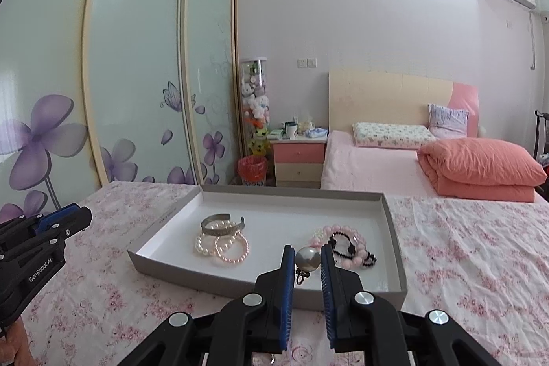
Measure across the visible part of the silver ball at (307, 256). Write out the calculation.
Real size ≈ 1.4 cm
Edges: (307, 246), (307, 271)
Size in pixels = 271 − 246 = 25 px
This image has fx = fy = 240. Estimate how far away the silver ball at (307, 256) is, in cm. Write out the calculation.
Distance from the camera = focal length × real size / size in pixels = 240 × 1.4 / 25 = 13.4 cm
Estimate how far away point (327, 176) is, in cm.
133.2
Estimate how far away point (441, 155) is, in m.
1.079
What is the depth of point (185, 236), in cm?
33.0
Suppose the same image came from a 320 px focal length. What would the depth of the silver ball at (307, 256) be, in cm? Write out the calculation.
Distance from the camera = focal length × real size / size in pixels = 320 × 1.4 / 25 = 17.9 cm
